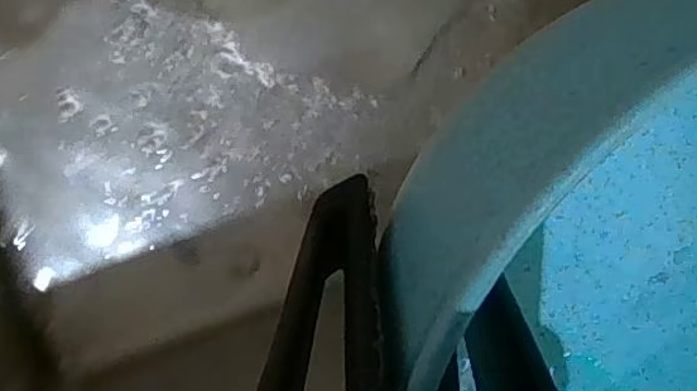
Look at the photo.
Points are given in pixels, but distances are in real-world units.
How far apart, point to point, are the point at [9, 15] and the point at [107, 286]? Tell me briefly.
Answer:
Just about 148mm.
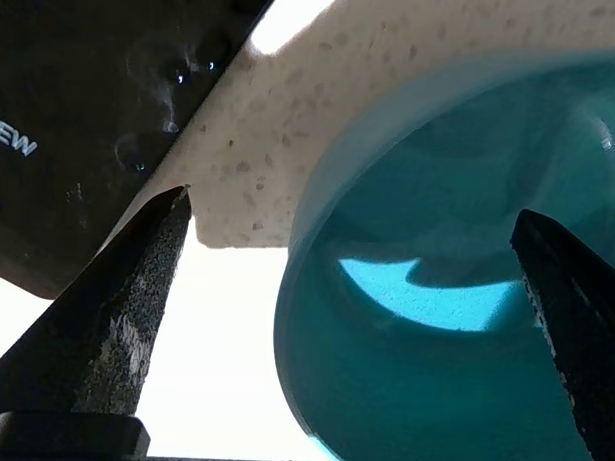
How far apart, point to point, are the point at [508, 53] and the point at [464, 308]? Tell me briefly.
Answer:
Just about 83mm.
